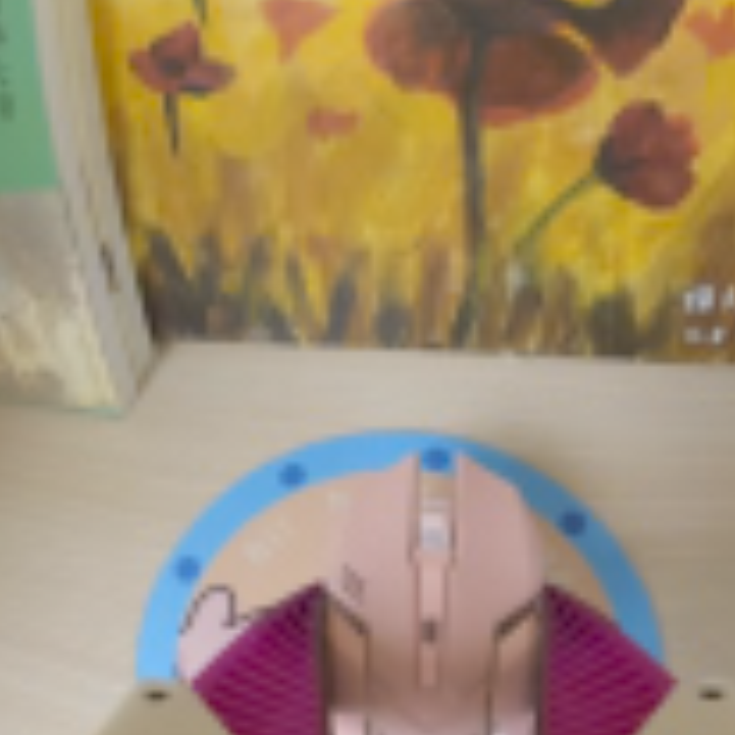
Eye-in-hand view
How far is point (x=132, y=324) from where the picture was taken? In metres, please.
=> about 0.307 meters
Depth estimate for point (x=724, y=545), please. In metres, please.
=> about 0.243 meters
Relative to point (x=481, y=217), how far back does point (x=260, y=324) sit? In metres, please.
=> about 0.057 meters
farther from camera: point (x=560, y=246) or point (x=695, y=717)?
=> point (x=560, y=246)
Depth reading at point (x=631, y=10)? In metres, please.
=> about 0.190 meters
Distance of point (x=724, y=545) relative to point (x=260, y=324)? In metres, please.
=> about 0.252 meters
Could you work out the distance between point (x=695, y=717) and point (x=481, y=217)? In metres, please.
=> about 0.218 meters
